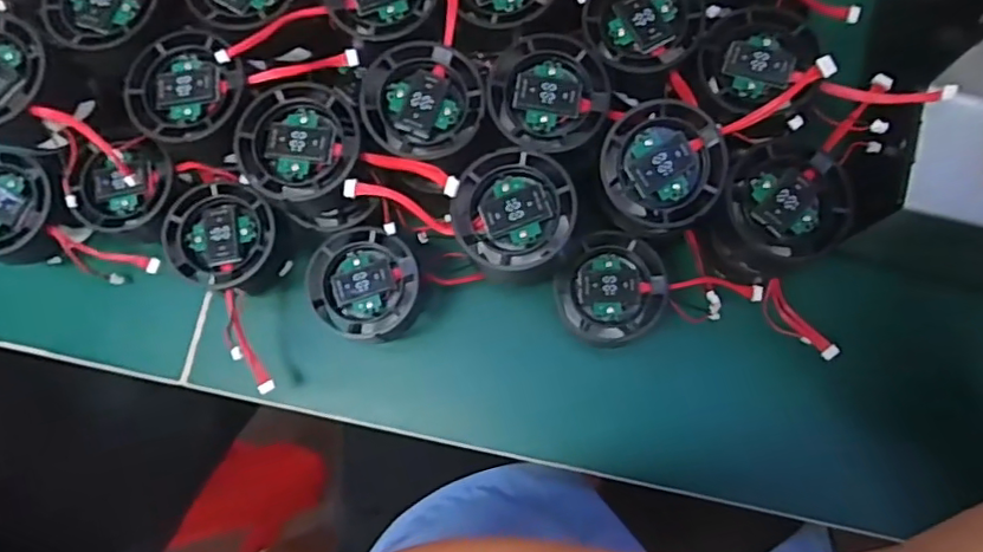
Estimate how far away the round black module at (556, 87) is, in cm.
29.0
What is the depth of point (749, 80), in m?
0.282
